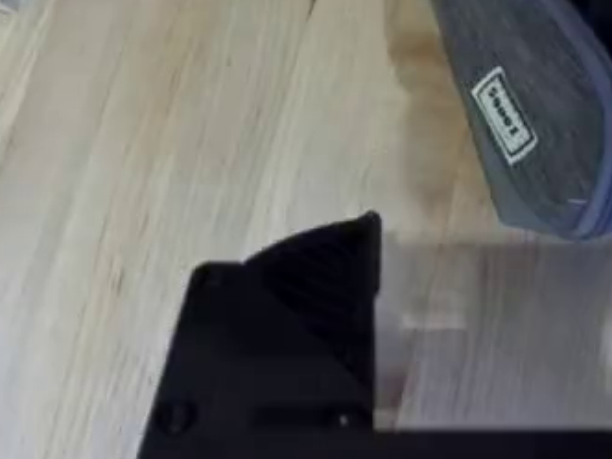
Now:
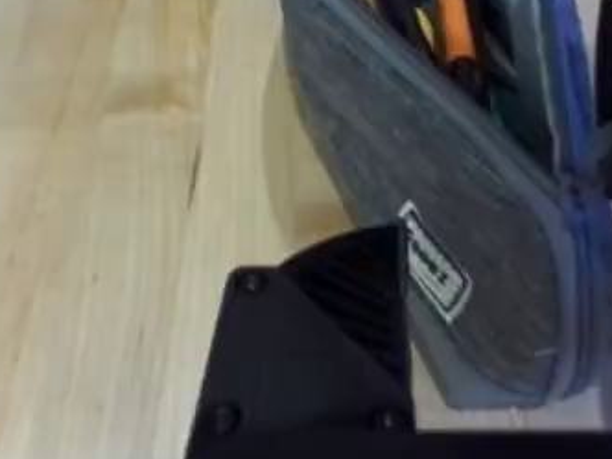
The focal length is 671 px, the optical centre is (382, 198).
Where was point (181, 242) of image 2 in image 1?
[299, 44]
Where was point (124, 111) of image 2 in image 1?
out of view
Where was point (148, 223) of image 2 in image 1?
[275, 24]
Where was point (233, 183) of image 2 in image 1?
[347, 1]
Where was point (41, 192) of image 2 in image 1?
out of view
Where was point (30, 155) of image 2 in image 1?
out of view
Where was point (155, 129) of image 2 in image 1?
out of view
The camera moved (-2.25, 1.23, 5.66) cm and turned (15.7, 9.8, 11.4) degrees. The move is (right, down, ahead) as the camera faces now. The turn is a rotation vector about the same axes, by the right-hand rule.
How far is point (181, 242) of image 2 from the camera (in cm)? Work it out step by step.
Same point in image 1: (299, 44)
Lens distortion: small
With the camera's turn undone = (299, 44) rotated by (-15.7, -9.8, -11.4) degrees = (171, 259)
Parallax in y = 259 - 242 = 17 px
Pixels from centre = 259 - 198 = 61 px
Depth = (focal length * move down - pixels from centre * move ahead) / parallax = (671 * 1.23 - 61 * 5.66) / 17 = (825.33 - 345.26) / 17 = 480.07 / 17 = 28.2 cm
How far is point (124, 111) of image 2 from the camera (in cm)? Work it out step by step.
Same point in image 1: out of view, so can't triangulate
Depth ≈ 30.8 cm
